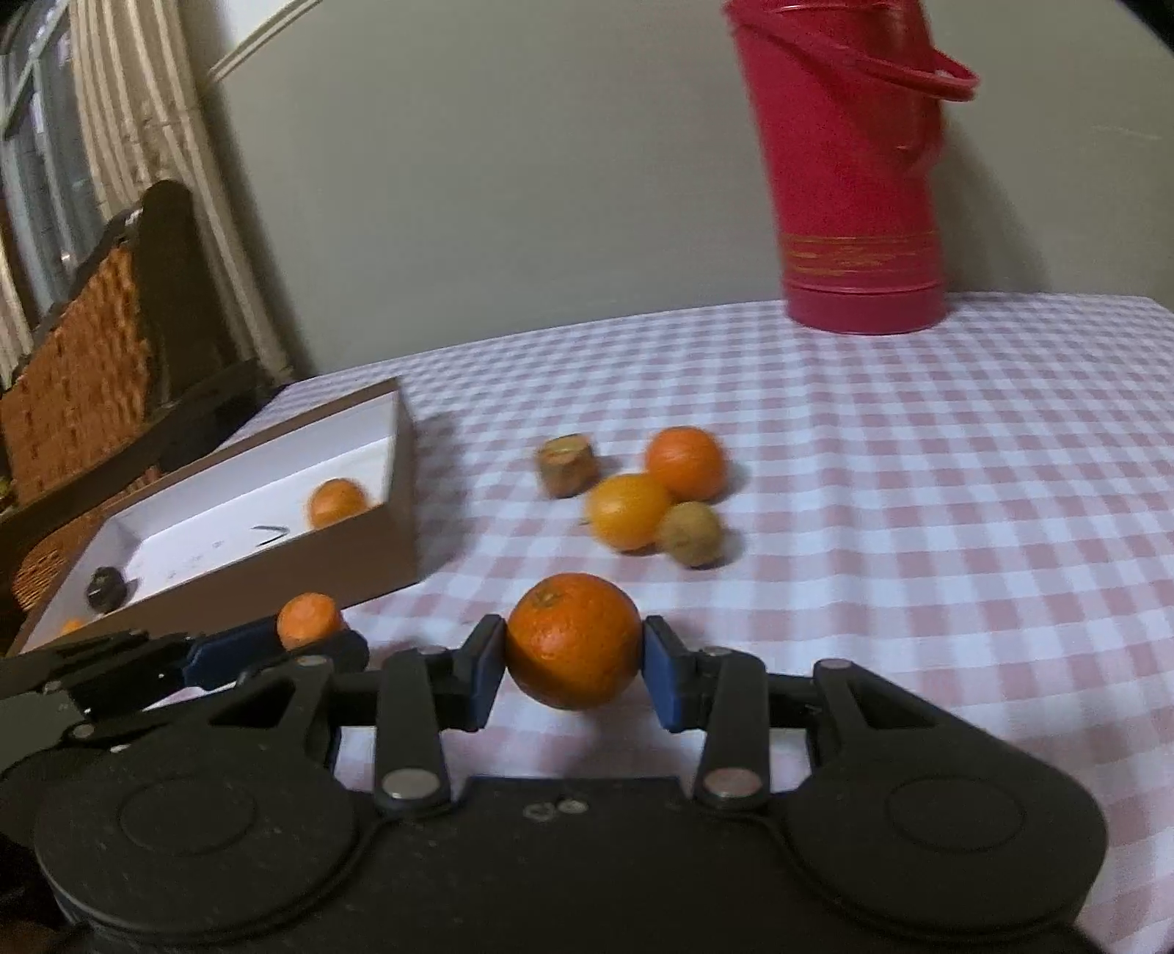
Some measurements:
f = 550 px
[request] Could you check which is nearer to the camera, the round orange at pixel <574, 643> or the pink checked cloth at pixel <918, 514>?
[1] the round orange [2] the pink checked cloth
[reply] 1
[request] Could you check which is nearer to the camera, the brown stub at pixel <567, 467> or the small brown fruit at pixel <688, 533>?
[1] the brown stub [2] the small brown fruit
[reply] 2
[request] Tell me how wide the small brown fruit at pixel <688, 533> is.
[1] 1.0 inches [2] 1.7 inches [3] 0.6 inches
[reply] 1
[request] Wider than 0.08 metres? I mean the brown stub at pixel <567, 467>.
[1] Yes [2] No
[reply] 2
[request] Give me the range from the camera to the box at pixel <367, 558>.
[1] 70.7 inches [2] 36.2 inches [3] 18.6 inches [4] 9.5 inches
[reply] 4
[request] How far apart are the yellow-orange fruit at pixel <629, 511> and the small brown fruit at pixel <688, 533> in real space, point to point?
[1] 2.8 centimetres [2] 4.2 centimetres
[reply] 1
